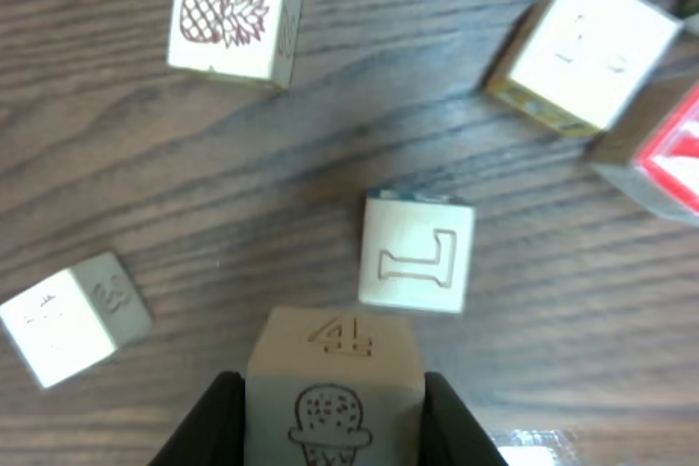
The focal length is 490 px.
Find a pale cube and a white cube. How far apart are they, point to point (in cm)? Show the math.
Pale cube: pixel (335, 377), depth: about 7.9 cm
White cube: pixel (76, 316), depth: about 15.2 cm
Offset in the image plane: about 7.8 cm
Depth offset = 15.2 - 7.9 = 7.3 cm
Straight-line distance = sqrt(offset in the image plane^2 + depth offset^2) = sqrt(7.8^2 + 7.3^2) = 10.7 cm
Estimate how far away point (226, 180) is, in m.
0.169
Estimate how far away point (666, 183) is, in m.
0.123
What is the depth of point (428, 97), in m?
0.157
